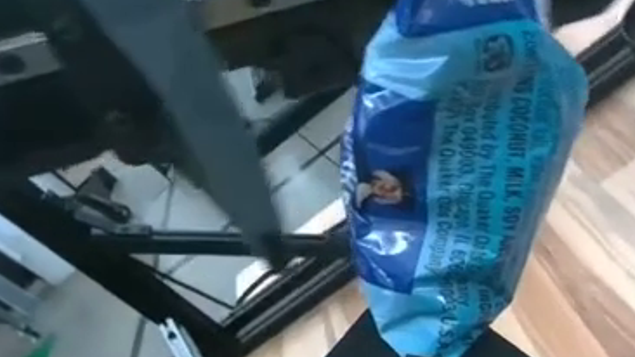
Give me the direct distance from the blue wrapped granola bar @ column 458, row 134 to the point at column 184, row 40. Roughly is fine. 6 cm
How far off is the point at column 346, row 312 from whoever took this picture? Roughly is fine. 63 cm
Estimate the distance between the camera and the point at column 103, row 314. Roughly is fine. 370 cm
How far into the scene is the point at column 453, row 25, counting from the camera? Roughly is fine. 7 cm
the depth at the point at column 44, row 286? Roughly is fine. 469 cm
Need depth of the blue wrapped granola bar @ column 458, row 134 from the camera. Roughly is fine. 8 cm
